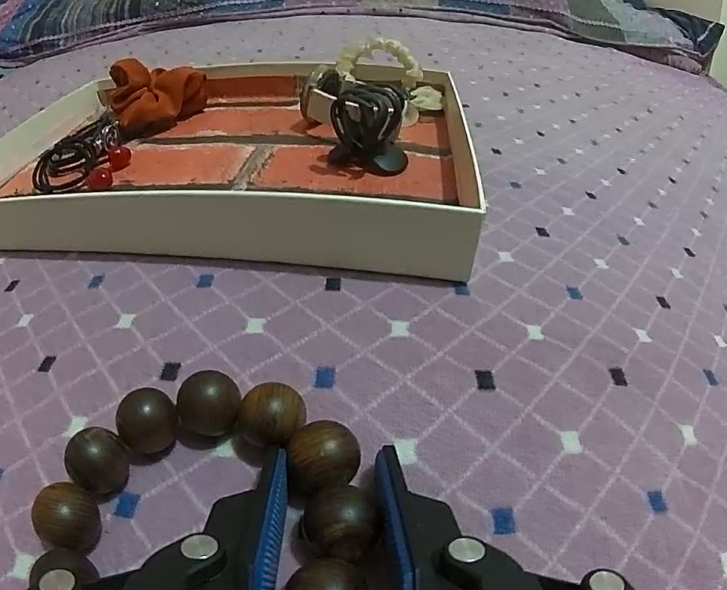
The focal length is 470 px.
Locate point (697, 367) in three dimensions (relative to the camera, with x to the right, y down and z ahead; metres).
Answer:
(0.143, 0.026, 0.160)

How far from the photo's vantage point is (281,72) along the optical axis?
0.363 meters

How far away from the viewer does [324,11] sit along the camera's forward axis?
853 millimetres

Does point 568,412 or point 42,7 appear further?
point 42,7

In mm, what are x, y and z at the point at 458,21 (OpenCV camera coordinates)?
(215, -597, 879)

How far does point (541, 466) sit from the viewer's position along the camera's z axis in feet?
0.410

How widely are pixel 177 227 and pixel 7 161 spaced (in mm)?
225

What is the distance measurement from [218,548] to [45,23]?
1.285 meters

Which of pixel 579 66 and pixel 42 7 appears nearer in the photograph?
pixel 579 66

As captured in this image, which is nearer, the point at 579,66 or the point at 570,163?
the point at 570,163

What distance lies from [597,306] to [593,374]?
0.042 m

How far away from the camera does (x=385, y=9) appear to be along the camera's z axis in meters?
0.861

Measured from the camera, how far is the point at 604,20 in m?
0.908

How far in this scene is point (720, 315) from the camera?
0.189 m

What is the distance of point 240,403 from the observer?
0.127 m

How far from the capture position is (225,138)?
0.306 m

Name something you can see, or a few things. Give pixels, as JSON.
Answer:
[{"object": "brown wooden bead bracelet", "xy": [205, 404]}]
